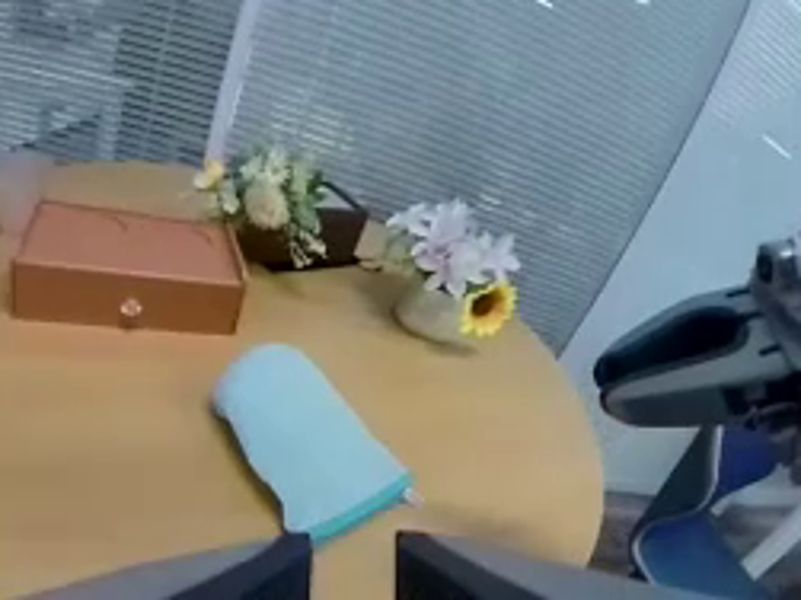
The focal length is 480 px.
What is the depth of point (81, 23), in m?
0.916
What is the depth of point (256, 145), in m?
1.093
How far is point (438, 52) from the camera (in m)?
1.008
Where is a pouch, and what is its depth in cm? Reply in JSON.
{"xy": [301, 432], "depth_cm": 42.8}
